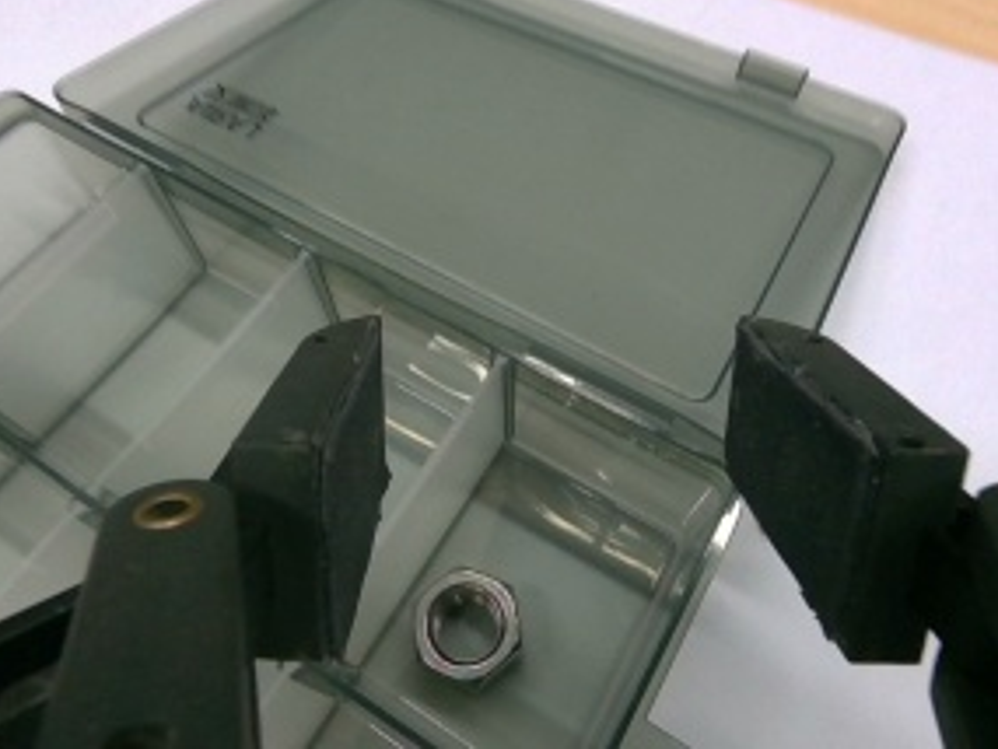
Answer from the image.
(1) Ranking the objects by how close they appear to the image's bottom edge, closest first, does the lid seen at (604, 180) rank above the nut seen at (470, 645)? Return JSON.
Solution: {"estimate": "no"}
(2) If pixel rows were numbered from the bottom of the photo upward, which of the nut seen at (470, 645) or the lid would sit on a higher-numbered row? Return JSON.
Solution: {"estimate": "the lid"}
